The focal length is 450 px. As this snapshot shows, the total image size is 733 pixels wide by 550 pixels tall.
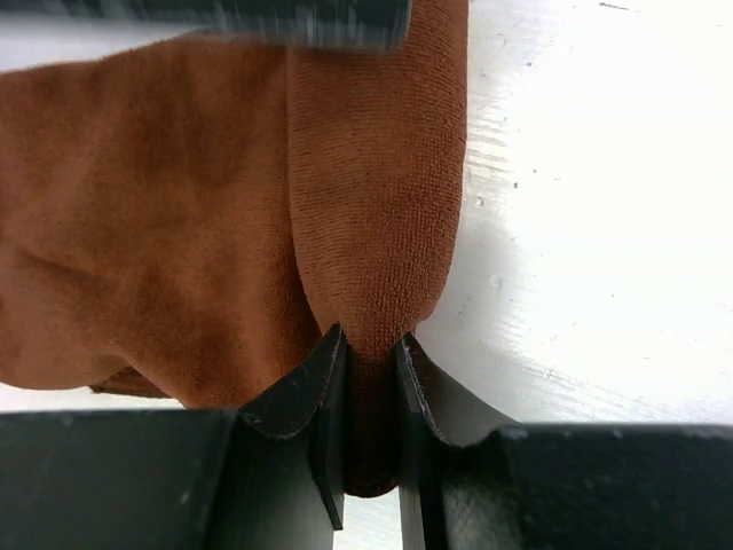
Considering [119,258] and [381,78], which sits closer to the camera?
[381,78]

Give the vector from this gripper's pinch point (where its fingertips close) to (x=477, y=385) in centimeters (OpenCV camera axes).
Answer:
(4.1, 2.3, 2.9)

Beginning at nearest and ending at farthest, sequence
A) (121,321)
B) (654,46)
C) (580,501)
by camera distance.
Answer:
(580,501) < (654,46) < (121,321)

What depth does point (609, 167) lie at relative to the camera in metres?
0.158

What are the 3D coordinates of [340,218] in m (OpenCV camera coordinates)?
(-0.011, -0.019, 0.136)

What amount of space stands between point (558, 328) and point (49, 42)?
24.2 cm

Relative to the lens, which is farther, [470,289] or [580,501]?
[470,289]

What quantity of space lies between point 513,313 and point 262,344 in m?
0.097

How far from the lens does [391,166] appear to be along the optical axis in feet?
0.435

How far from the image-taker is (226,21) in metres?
0.075

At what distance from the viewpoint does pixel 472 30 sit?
0.525 feet

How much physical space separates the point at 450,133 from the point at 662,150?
0.078m

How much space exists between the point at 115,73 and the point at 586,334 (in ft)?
0.697

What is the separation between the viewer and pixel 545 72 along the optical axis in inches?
6.20

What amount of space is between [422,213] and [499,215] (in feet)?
0.156

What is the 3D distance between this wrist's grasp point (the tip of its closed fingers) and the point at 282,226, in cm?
5.5

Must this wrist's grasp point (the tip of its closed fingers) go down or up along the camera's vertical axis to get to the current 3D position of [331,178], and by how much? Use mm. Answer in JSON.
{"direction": "up", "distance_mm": 50}

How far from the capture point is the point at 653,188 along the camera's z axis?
15.6cm

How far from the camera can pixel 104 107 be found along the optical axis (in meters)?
0.183

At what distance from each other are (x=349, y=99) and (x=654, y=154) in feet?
0.350

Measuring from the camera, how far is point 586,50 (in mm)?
154

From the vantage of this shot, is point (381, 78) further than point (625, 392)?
No

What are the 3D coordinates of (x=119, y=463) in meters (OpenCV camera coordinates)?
(-0.018, 0.013, 0.032)

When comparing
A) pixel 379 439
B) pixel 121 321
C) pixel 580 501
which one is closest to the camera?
pixel 580 501

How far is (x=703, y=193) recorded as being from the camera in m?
0.154

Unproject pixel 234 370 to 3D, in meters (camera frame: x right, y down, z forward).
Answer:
(-0.056, 0.035, 0.178)

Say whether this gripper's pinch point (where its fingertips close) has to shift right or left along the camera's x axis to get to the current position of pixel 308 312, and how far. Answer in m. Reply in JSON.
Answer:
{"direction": "left", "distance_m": 0.024}
